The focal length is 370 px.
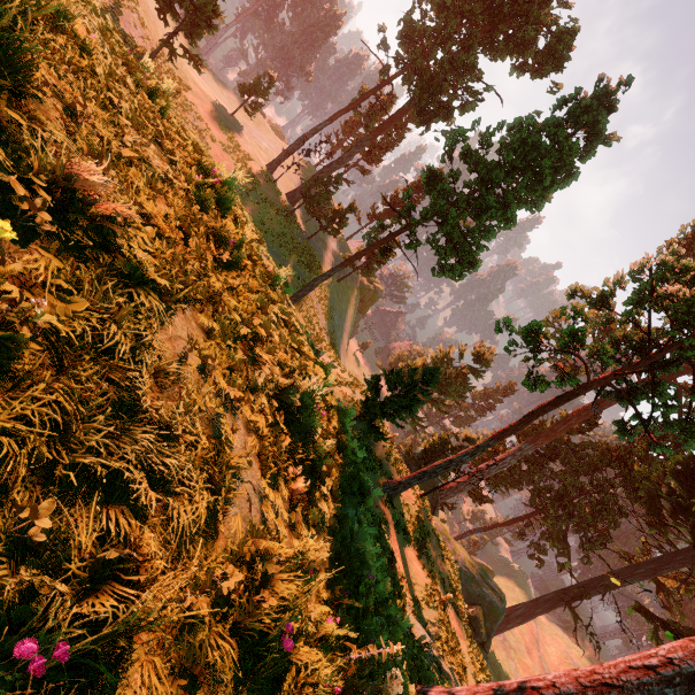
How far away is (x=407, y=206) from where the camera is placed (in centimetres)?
2248

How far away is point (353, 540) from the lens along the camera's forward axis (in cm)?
540

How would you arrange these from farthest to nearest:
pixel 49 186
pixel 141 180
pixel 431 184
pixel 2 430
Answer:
pixel 431 184
pixel 141 180
pixel 49 186
pixel 2 430

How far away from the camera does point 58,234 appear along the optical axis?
5.59 feet

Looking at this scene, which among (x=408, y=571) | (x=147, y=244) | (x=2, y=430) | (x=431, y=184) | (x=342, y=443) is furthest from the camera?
(x=431, y=184)

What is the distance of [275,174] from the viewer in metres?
41.4

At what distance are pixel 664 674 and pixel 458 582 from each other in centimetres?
1833

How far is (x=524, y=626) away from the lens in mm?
59439

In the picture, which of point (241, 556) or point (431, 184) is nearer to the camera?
point (241, 556)

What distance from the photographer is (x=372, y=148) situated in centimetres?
5059

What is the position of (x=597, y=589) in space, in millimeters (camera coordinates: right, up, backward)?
(23991, -23267, -35754)

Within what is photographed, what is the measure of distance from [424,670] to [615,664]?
17.0 ft

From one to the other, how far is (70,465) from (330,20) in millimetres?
96109

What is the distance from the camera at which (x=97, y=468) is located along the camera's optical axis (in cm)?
156

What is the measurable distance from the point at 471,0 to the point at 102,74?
138 ft

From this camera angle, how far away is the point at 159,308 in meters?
2.10

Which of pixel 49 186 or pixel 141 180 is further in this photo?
pixel 141 180

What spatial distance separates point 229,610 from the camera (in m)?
2.04

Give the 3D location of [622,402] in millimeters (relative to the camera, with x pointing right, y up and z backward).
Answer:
(13748, -2768, -18627)

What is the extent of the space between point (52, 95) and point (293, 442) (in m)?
3.39

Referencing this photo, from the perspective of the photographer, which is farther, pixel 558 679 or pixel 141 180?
pixel 558 679

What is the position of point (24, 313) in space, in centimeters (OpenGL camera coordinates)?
(-129, 14, -145)

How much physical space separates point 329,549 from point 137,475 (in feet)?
11.3
